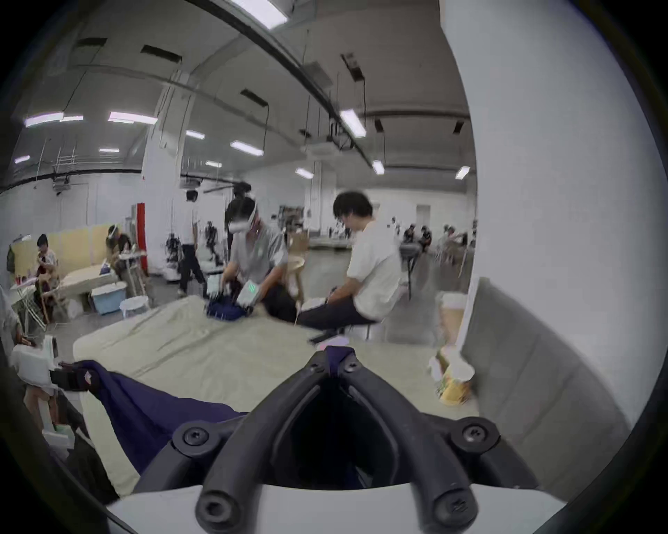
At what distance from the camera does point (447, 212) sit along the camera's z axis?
294.40 inches

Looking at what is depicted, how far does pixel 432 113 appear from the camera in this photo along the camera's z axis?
3.19m

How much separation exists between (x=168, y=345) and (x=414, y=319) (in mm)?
2448

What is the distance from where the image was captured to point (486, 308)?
60.7 centimetres

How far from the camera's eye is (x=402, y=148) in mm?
7667

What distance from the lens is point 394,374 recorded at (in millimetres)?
704

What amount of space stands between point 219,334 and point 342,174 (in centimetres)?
895.7

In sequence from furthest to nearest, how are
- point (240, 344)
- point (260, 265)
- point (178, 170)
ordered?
point (178, 170) > point (260, 265) > point (240, 344)

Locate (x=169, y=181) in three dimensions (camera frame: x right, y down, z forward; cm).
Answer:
(-370.9, -193.7, 315.9)

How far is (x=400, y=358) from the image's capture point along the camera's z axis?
80.9 centimetres

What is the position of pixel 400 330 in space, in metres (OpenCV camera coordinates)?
(0.746, 0.705, 2.061)

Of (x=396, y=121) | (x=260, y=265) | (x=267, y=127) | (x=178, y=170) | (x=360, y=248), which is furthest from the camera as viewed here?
(x=396, y=121)

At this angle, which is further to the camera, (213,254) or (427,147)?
(427,147)

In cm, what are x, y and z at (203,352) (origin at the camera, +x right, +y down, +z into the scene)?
(-60.6, 39.1, 73.6)

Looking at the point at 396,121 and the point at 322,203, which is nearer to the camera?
the point at 396,121

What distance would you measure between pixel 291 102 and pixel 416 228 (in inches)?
275.64

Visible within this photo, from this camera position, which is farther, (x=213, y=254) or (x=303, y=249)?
(x=303, y=249)

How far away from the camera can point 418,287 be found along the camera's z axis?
12.094ft

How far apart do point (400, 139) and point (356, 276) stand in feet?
28.39

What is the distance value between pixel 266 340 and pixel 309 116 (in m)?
7.83

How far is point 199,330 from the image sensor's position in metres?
0.90

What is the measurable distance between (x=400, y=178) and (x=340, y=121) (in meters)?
4.78

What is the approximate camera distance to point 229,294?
127.6 centimetres
